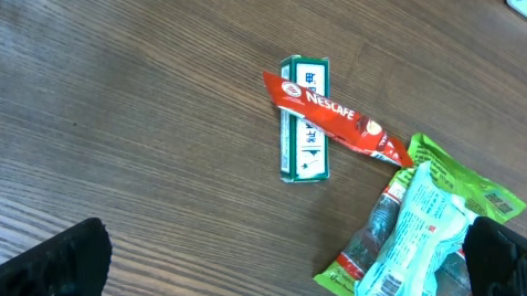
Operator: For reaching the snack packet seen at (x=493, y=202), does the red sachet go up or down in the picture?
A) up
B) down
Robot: B
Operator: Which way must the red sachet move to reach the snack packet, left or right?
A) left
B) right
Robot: B
